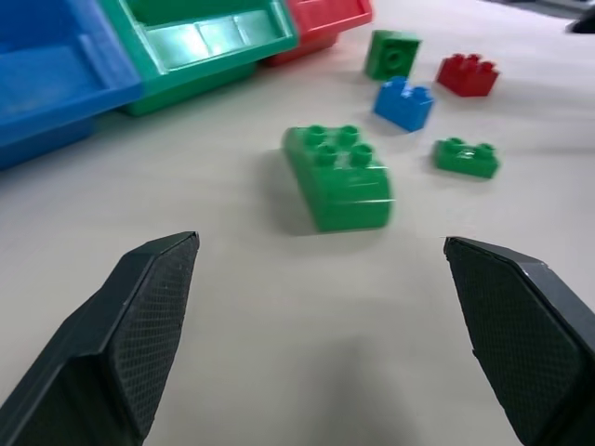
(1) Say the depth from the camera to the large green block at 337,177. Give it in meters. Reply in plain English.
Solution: Looking through the camera, the large green block at 337,177 is about 0.147 meters away.
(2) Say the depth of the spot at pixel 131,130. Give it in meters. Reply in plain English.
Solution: Looking through the camera, the spot at pixel 131,130 is about 0.186 meters away.
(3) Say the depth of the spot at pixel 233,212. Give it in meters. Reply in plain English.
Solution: Looking through the camera, the spot at pixel 233,212 is about 0.150 meters away.
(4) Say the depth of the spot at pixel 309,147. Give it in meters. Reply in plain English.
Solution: Looking through the camera, the spot at pixel 309,147 is about 0.161 meters away.
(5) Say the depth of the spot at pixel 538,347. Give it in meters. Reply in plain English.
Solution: Looking through the camera, the spot at pixel 538,347 is about 0.064 meters away.
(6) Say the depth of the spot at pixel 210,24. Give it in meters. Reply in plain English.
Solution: Looking through the camera, the spot at pixel 210,24 is about 0.191 meters away.
